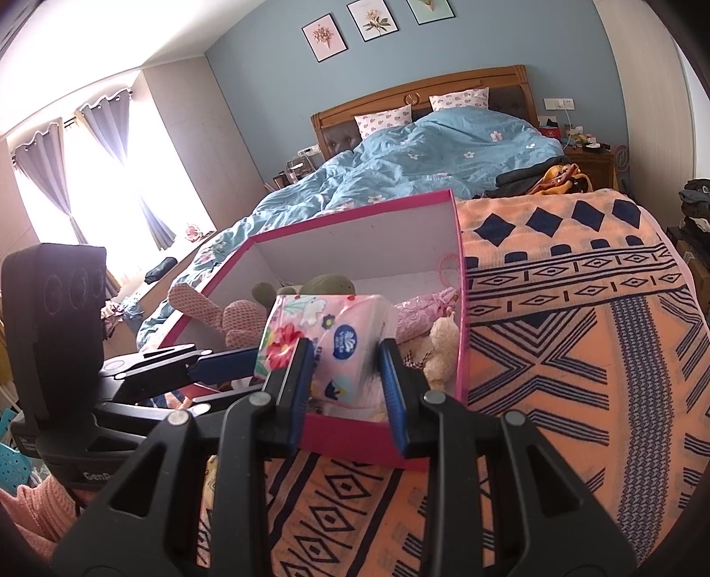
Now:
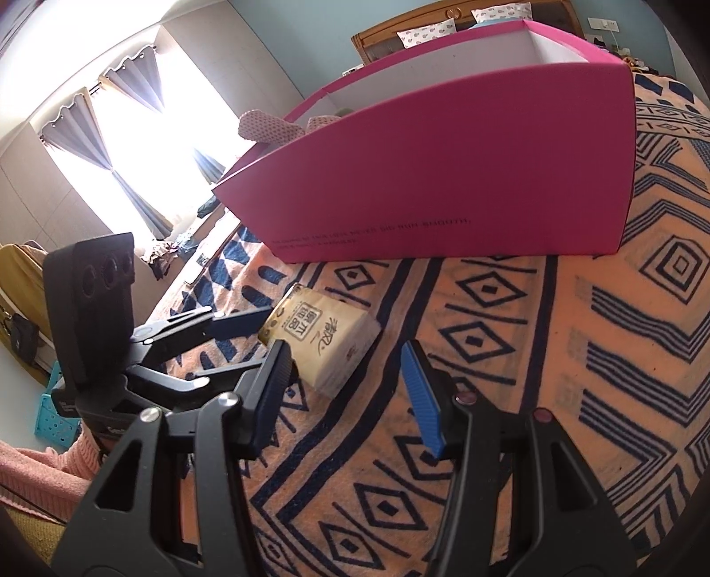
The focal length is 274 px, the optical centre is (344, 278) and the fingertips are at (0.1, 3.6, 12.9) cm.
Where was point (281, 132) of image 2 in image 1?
[204, 312]
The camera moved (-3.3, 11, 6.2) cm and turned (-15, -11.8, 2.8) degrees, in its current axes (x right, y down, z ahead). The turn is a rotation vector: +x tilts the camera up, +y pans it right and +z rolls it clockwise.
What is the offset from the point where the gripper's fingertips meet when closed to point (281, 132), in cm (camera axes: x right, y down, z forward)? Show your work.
Same point in image 1: (204, 312)
Lens distortion: too large to triangulate
Estimated depth ≈ 23.6 cm
Right of the camera ≈ -6.1 cm
Down from the camera ≈ -14.2 cm
From the fingertips = (right, down, depth) - fingertips = (-6.1, -14.2, 23.6) - (0.1, 3.6, 12.9) = (-6.2, -17.8, 10.7) cm
If I closed now, would that point be between the fingertips? no
